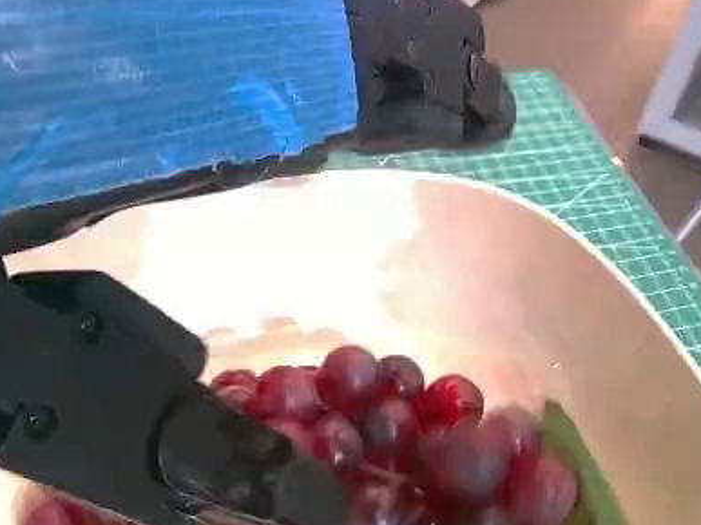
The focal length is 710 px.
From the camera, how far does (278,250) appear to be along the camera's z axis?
28.1 cm

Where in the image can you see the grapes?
(417, 505)

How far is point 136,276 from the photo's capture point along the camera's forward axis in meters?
0.261

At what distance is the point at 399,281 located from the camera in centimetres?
28.5

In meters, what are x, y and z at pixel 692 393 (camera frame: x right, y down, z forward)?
(0.106, 0.041, 0.214)

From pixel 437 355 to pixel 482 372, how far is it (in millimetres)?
19

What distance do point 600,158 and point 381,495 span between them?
0.268 meters

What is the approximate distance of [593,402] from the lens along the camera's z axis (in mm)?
243

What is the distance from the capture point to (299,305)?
0.283 m

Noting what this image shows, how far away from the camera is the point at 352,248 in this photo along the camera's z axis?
0.934 feet

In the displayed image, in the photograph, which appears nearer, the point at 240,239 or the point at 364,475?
the point at 364,475

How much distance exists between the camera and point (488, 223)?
0.272 meters

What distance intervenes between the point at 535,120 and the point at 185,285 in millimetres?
239

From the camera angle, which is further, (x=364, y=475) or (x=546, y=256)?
(x=546, y=256)

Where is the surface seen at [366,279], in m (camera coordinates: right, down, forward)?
(0.007, 0.007, 0.286)

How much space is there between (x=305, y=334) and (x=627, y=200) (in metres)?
0.192

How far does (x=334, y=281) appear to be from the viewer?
0.937ft
